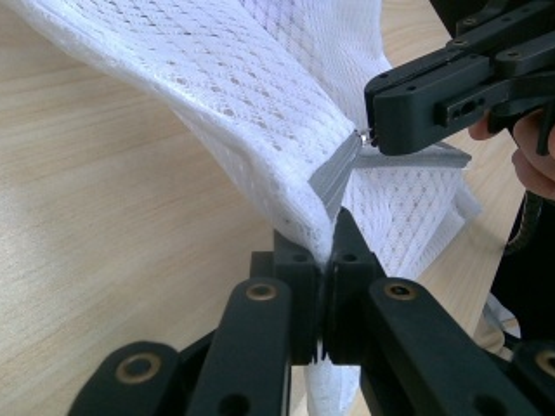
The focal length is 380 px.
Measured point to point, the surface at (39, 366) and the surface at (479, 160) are 39.5 cm apart.
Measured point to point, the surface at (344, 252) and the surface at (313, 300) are 1.3 cm apart.
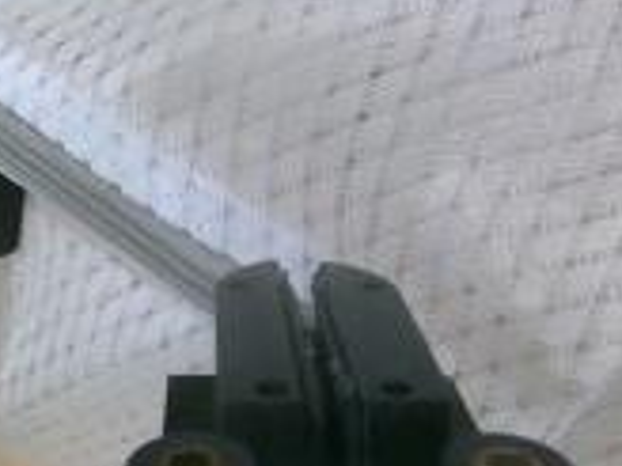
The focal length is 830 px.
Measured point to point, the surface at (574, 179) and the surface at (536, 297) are 2.2 cm apart.
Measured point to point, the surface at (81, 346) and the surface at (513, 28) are 10.0 cm apart.
